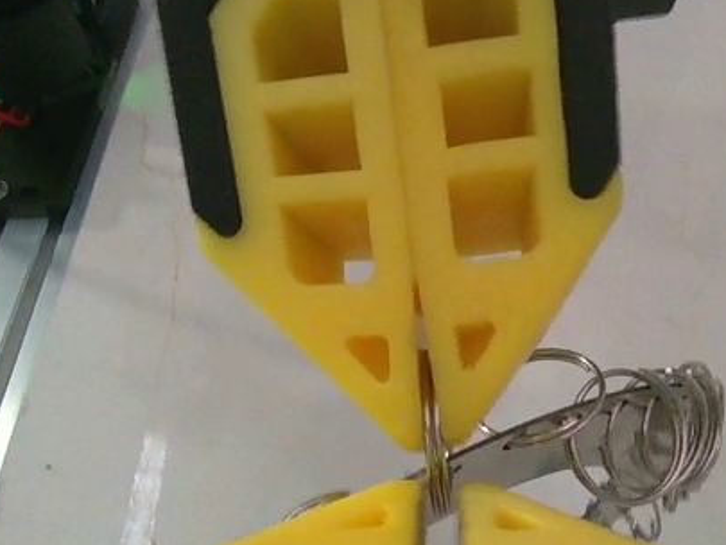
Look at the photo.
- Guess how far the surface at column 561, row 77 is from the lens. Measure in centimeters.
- 7.7 cm
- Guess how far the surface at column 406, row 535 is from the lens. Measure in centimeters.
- 7.5 cm
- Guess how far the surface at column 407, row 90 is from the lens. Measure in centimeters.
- 7.9 cm
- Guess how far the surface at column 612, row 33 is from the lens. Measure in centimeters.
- 7.5 cm
